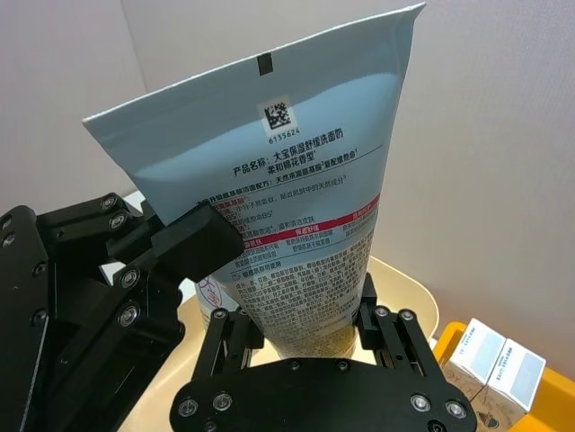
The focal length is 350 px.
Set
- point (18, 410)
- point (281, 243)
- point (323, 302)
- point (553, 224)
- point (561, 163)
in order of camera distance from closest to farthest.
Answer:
point (18, 410)
point (281, 243)
point (323, 302)
point (561, 163)
point (553, 224)

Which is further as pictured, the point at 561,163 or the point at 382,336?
the point at 561,163

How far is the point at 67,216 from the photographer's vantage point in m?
0.099

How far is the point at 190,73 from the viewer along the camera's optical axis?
0.541 metres

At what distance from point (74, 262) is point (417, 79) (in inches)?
12.06

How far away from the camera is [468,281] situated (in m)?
0.387

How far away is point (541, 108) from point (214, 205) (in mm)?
279

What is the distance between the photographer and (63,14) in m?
0.515

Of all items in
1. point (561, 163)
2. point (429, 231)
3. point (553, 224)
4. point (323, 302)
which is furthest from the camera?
point (429, 231)

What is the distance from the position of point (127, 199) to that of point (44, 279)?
0.694m

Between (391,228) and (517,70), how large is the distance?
21.2cm

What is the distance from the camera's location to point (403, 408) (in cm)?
10.6

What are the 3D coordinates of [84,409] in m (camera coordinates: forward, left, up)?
(0.069, 0.040, -0.038)

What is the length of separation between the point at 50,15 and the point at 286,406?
62.8cm

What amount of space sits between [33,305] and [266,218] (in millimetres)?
58

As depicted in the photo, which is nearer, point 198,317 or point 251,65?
point 251,65

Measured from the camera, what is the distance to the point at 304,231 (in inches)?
3.87

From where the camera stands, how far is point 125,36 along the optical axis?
0.594 meters

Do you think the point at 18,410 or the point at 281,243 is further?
the point at 281,243

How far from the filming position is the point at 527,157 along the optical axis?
0.283 meters

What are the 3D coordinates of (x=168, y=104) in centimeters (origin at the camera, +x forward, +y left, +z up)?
(7.3, 2.5, 2.3)

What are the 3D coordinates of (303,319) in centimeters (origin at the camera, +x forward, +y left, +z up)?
(13.0, -0.5, -3.8)

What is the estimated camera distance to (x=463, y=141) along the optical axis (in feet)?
1.022
